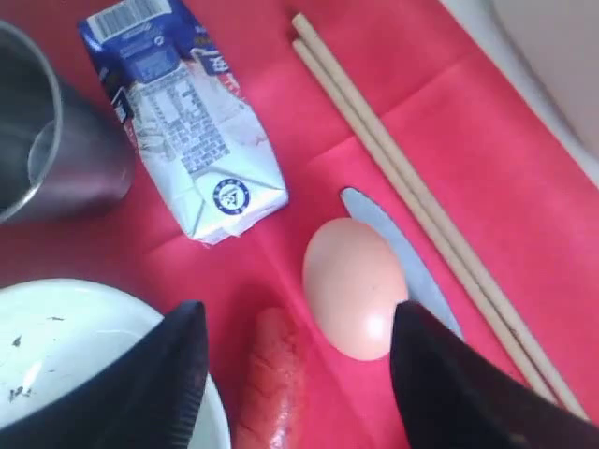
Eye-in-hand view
the brown egg at 354,282 side relative to gripper (left/right) = right
distance camera to the brown egg at 354,282 (centimeters) = 17.9
